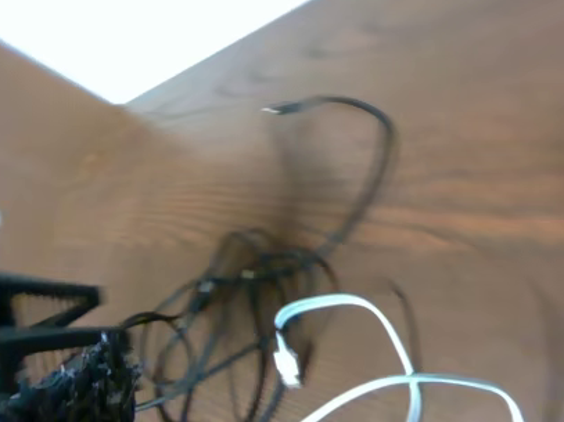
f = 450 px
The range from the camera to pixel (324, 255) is 14.0 inches.
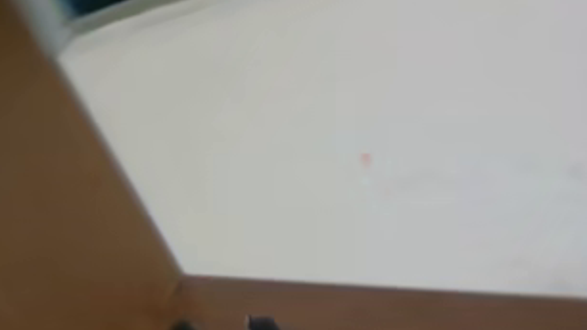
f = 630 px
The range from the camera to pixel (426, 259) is 25.3 inches.
